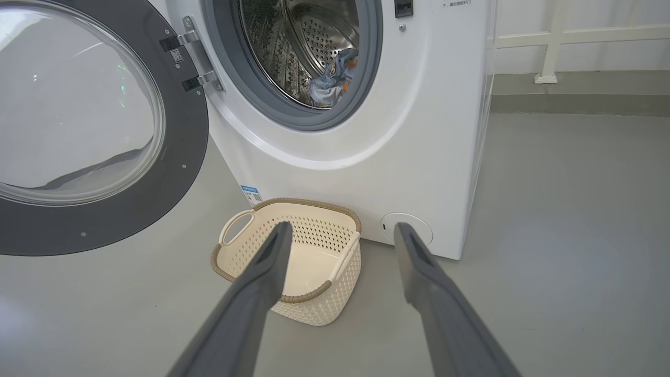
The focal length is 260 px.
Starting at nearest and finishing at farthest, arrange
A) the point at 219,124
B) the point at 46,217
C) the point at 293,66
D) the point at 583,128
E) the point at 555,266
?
the point at 46,217, the point at 555,266, the point at 219,124, the point at 293,66, the point at 583,128

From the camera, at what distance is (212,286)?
0.613 meters

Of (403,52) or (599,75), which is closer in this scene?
(403,52)

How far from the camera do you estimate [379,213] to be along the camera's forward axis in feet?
1.668

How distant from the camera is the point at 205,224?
2.700 feet

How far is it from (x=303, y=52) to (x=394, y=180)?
1.514 ft

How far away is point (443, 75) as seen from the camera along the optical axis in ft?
1.003

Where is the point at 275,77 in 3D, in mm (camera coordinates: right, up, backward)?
(-128, 240, -568)

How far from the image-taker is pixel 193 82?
1.562ft

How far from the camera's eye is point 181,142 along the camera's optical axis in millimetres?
481

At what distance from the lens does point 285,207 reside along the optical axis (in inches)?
23.82

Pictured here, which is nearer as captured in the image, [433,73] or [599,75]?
[433,73]

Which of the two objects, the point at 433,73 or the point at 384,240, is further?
the point at 384,240

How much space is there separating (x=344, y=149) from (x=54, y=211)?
0.463 m

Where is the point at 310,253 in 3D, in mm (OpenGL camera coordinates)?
(-57, -163, -626)

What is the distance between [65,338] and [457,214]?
2.993 ft

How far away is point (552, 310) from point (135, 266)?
38.87 inches

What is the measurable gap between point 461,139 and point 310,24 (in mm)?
522

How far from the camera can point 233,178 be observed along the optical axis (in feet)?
3.348

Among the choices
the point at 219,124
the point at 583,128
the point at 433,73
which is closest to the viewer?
the point at 433,73

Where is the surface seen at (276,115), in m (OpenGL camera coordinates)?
(-0.111, 0.137, -0.501)

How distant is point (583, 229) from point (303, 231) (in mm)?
591

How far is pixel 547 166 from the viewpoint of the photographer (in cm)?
68.2
